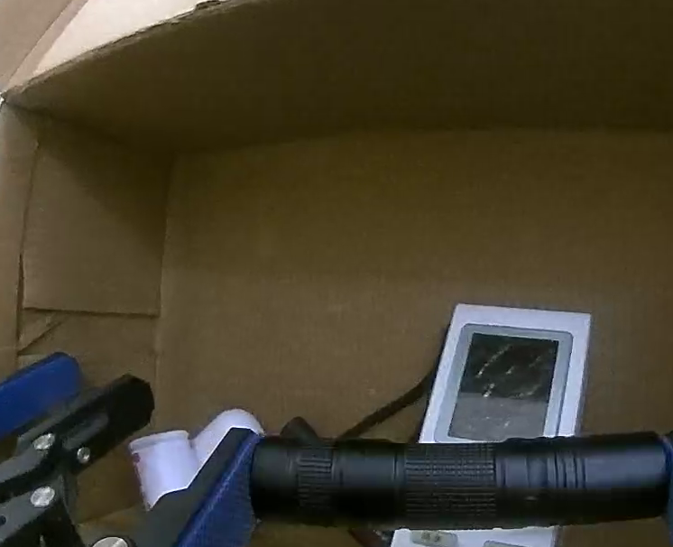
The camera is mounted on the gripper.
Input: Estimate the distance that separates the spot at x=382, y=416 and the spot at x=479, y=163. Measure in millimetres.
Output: roughly 100 millimeters
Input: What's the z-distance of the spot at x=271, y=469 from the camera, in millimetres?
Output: Maybe 109 millimeters.
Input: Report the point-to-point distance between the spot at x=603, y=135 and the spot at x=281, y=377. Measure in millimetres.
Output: Straight line: 158 millimeters.
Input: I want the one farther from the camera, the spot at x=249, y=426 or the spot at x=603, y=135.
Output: That's the spot at x=249, y=426.
